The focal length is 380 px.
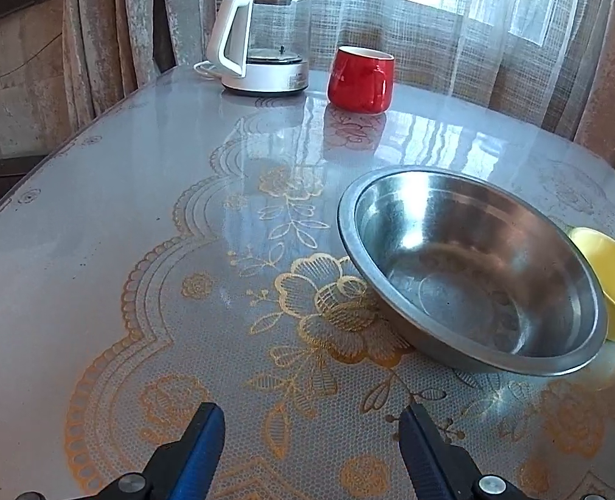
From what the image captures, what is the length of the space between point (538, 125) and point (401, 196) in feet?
3.108

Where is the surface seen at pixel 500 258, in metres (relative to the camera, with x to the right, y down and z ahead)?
(0.144, 0.002, 0.253)

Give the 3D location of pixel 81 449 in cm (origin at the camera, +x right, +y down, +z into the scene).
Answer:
(-10.8, 8.9, 13.3)

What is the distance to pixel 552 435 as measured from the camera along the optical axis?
161 millimetres

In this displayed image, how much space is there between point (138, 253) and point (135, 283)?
0.029 metres

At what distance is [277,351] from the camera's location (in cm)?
19.1

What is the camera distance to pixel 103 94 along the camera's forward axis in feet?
3.135

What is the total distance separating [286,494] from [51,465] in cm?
11.5

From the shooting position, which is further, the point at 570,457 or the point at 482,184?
the point at 482,184

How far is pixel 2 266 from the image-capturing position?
219mm

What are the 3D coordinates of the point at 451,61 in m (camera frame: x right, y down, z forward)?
(0.360, -0.502, 0.828)

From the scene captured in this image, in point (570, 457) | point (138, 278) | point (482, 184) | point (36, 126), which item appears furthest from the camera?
point (36, 126)

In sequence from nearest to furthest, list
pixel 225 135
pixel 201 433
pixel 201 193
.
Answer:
pixel 201 433, pixel 201 193, pixel 225 135

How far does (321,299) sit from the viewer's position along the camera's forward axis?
0.734 feet

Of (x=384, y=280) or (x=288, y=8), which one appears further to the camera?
(x=288, y=8)

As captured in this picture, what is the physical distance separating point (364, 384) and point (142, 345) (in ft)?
0.395

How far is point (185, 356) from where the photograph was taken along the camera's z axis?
0.598 ft

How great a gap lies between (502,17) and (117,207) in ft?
3.398

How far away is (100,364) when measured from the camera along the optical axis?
0.171 metres

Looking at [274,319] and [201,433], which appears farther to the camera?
[274,319]

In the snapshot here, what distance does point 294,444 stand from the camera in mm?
152

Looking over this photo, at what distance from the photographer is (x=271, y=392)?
172 mm

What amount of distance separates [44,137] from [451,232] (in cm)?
147.8
